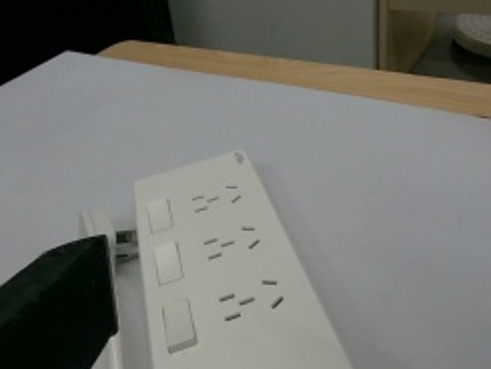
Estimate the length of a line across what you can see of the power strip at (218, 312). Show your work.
Physical size ≈ 8.8 cm
Edge pixels: (146, 320), (320, 302)
Size in pixels = √((320 - 146)² + (320 - 302)²) = 175 px
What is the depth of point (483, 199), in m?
0.28
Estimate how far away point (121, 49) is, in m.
0.64
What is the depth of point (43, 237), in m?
0.32
